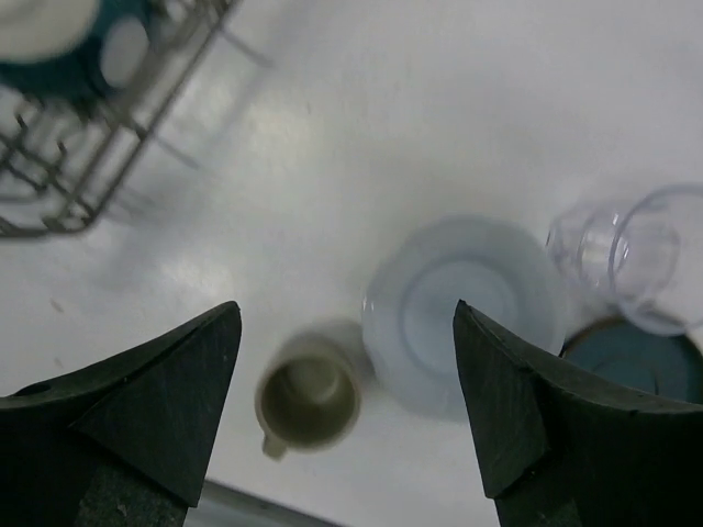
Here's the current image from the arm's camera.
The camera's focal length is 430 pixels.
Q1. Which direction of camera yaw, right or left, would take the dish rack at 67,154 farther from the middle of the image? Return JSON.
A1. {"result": "right"}

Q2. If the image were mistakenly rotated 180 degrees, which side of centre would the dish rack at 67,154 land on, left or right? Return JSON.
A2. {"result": "right"}

